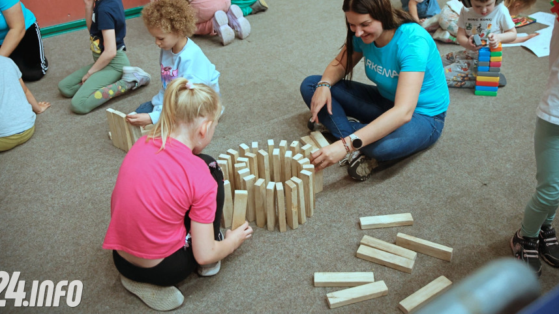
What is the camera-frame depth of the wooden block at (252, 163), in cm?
228.9
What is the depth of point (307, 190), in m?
2.18
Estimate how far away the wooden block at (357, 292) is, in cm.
181.2
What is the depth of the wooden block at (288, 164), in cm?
229.9
